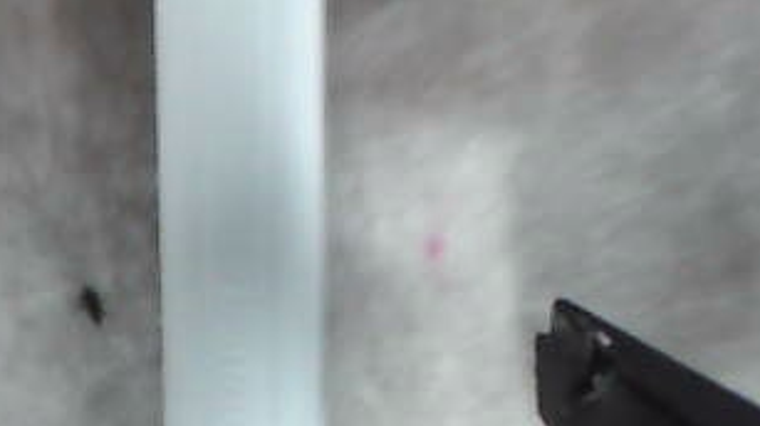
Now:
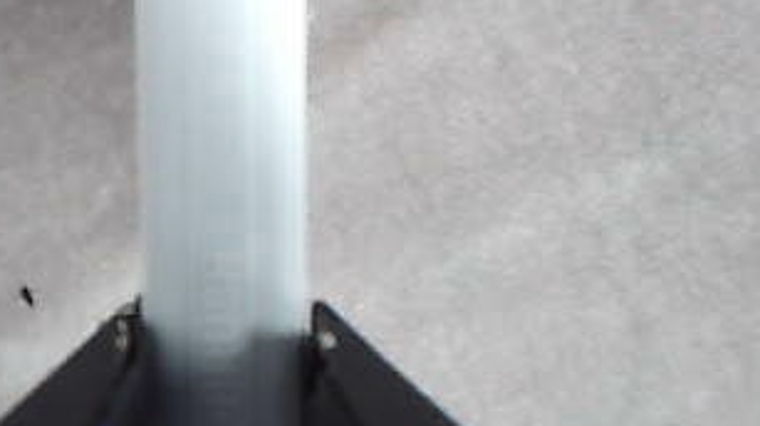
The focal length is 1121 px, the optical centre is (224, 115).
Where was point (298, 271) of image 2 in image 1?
moved
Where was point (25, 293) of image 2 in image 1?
[90, 301]
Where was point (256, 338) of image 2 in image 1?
moved
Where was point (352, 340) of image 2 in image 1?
on the gripper
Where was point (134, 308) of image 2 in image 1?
on the gripper
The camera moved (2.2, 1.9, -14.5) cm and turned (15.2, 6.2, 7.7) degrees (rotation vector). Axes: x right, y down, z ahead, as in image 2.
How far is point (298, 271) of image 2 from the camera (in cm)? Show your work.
Match in image 1: it moved, so can't triangulate
Depth ≈ 11.6 cm
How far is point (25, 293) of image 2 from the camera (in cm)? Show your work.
Match in image 1: (90, 301)
Lens distortion: small
With the camera's turn undone = (90, 301) rotated by (-15.2, -6.2, -7.7) degrees = (-2, 663)
Disparity in y = 663 - 293 = 370 px
Pixels from centre = 663 - 115 = 548 px
Depth = (focal length × move down - pixels from centre × move ahead) / disparity = (1121 × 1.9 - 548 × (-14.5)) / 370 = (2129.9 - (-7946)) / 370 = 10075.9 / 370 = 27.2 cm
